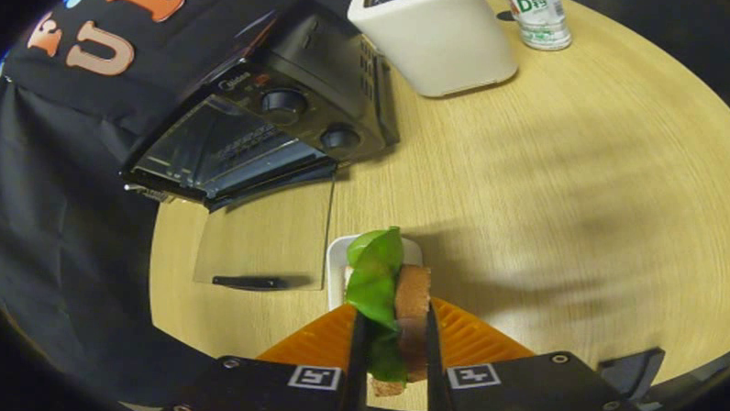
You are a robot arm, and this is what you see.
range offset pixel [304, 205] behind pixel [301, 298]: 2.0 inches.
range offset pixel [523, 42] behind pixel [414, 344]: 6.5 inches.
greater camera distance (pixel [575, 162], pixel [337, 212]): Pixel [337, 212].
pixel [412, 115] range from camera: 13.3 inches.
